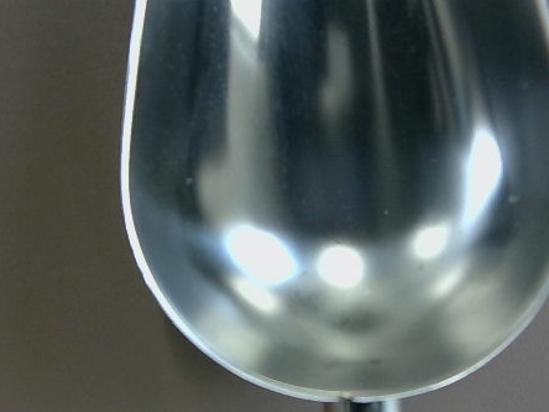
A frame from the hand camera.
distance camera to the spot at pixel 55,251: 0.17 m
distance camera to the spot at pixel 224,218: 0.14 m
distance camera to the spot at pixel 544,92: 0.13 m
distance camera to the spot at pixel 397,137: 0.14 m
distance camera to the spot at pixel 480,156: 0.14 m
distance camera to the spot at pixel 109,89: 0.17 m
